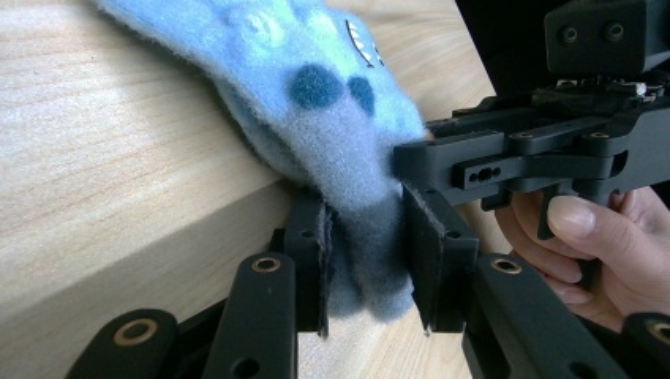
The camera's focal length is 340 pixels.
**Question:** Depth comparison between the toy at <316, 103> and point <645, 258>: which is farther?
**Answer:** point <645, 258>

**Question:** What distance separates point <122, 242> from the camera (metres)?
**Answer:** about 0.071 m

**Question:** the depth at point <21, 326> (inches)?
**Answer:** about 2.2 in

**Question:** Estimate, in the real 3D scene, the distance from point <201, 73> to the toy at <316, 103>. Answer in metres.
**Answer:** about 0.034 m

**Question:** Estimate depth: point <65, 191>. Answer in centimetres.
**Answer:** about 6.6 cm

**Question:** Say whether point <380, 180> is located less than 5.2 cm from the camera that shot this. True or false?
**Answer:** false

